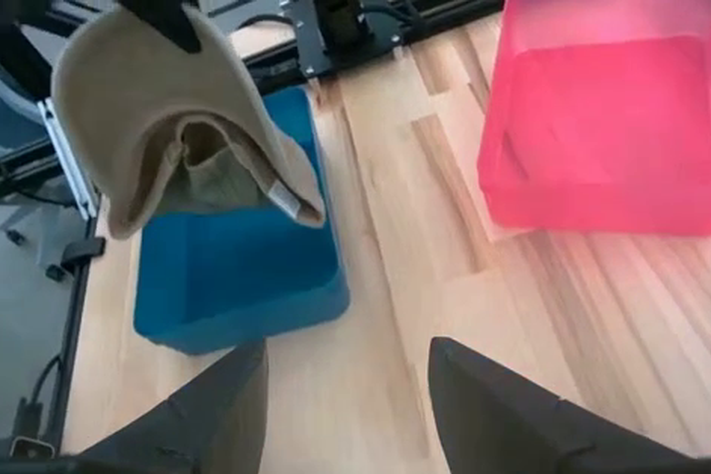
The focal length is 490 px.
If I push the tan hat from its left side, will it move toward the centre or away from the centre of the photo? toward the centre
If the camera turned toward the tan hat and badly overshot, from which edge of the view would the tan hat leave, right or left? right
